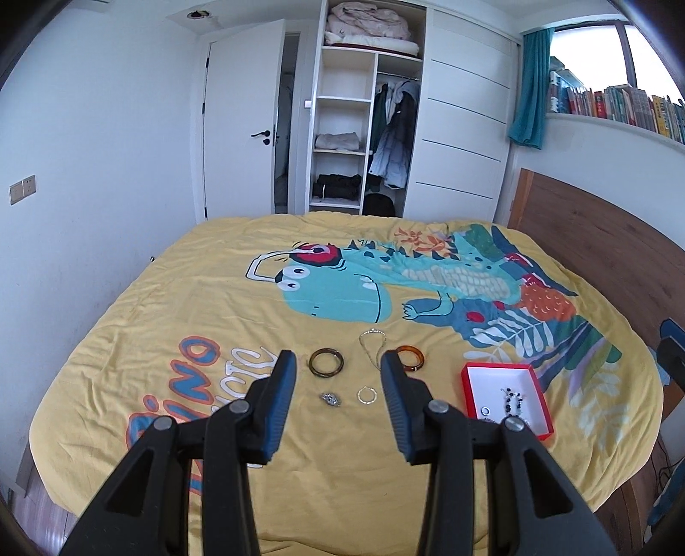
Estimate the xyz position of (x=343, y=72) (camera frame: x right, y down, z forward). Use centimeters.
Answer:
(3.6, -169.8, 155.1)

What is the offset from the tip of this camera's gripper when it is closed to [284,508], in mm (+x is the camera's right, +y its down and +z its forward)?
(-81, 296, 154)

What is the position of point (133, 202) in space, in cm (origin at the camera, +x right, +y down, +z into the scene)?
(-142.4, -60.0, 134.0)

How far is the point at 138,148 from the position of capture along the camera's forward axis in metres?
1.238

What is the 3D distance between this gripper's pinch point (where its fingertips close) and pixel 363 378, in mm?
437

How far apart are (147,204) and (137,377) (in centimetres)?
165.3

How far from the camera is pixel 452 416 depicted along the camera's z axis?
0.070m

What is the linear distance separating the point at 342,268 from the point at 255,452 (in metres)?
0.850

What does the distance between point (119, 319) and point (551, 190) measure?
2023 mm

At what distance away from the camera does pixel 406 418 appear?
0.241 ft

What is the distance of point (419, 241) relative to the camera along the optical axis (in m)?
1.178

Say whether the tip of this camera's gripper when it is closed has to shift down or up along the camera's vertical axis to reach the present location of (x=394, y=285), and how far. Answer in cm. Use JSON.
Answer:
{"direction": "up", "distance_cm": 4.4}

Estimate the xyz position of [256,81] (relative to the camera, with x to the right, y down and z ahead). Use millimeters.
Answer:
(-614, -1536, 1430)

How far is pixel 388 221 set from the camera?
1.351 m

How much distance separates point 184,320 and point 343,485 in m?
0.554

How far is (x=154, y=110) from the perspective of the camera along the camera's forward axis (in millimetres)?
1250

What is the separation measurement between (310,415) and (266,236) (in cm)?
85.8

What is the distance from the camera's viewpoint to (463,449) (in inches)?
2.18

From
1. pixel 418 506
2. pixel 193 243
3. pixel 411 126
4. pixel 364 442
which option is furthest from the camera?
pixel 411 126

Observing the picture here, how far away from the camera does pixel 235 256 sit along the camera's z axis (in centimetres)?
93.8

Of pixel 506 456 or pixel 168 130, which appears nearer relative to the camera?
pixel 506 456

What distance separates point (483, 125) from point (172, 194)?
2.448 meters

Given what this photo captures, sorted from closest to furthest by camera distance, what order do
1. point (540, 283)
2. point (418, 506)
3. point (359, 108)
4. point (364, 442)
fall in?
point (418, 506) → point (364, 442) → point (540, 283) → point (359, 108)

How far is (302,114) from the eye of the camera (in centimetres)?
170.5

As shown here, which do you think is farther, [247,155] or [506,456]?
[247,155]

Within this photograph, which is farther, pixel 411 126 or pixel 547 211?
pixel 411 126

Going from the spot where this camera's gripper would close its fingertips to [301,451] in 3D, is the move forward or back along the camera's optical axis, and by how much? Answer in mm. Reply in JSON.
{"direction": "forward", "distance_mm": 247}
